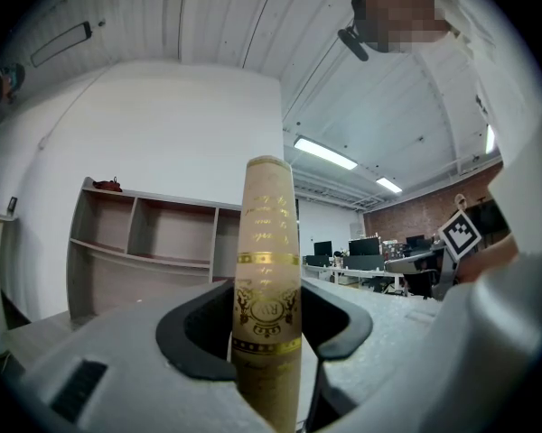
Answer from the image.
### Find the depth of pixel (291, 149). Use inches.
Around 90.9 inches

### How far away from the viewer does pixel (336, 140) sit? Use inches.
Around 78.9 inches

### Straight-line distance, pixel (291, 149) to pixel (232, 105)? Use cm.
Around 170.6 centimeters

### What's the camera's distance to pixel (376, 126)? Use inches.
Around 62.8 inches

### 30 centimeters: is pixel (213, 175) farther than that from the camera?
Yes

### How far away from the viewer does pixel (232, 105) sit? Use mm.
Around 787 millimeters

